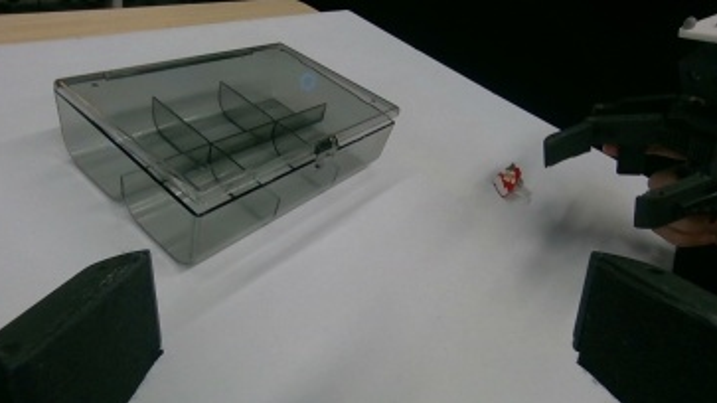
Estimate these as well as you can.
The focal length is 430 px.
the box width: 8.0 in
